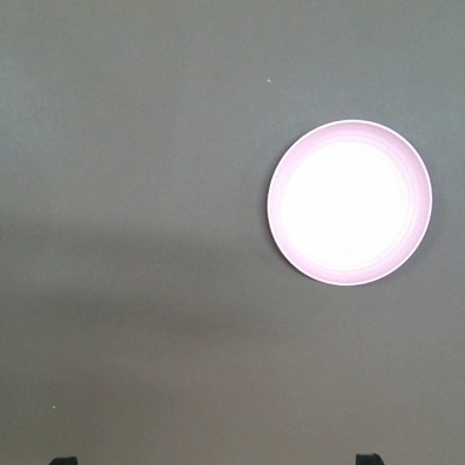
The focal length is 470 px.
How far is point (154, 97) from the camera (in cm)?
57.1
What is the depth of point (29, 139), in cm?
58.9
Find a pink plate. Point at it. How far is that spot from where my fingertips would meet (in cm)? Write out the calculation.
Where the fingertips would meet: pixel (218, 463), depth ≈ 16.4 cm
Pink plate: pixel (349, 199), depth ≈ 58.0 cm
Ahead = object depth - fingertip depth = 58.0 - 16.4 = 41.6 cm
Right of the fingertips ≈ 13.5 cm
Down from the fingertips ≈ -17.5 cm
Total distance = √(ahead² + right² + down²) = √(41.6² + 13.5² + (-17.5)²) = 47.1 cm
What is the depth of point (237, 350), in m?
0.638
